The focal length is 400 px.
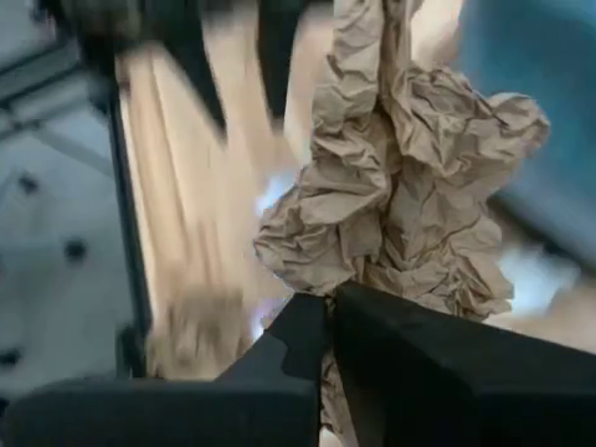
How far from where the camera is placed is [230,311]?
0.346 meters

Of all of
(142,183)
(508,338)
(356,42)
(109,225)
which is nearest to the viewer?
(508,338)

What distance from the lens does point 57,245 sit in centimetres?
136.8

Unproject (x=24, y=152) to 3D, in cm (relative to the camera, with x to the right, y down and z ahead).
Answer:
(-111.2, -29.0, 157.8)

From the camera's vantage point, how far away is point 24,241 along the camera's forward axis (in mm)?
1386

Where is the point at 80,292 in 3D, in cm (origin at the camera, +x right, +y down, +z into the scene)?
(-71.6, 22.6, 128.2)

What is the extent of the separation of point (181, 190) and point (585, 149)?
35.8cm

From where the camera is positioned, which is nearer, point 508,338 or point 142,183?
point 508,338

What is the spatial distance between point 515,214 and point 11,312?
5.039ft

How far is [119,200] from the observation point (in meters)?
0.447

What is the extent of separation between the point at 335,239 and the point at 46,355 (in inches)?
56.80

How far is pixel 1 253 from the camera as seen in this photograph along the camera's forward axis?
4.609 feet

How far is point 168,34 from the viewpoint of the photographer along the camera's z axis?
227mm

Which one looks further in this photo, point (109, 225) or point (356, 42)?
point (109, 225)

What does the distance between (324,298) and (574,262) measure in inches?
12.62

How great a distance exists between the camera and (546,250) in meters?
0.331

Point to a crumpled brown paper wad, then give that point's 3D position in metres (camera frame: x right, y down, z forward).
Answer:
[407,186], at (0.029, -0.010, 0.108)

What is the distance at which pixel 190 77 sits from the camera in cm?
24.0
